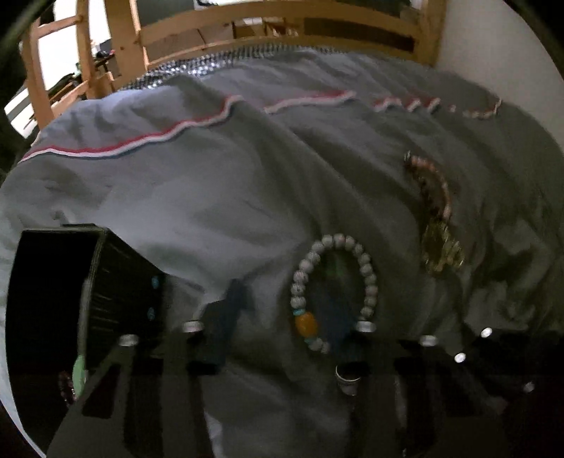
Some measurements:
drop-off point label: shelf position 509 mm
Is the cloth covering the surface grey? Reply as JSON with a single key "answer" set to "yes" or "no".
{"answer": "yes"}
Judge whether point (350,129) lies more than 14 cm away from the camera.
yes
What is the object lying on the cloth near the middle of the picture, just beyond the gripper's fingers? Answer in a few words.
A beaded bracelet
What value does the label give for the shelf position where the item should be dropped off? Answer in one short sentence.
The label gives a shelf position of 509 mm.
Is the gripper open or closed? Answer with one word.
Open
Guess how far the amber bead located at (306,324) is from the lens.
roughly 11.5 cm
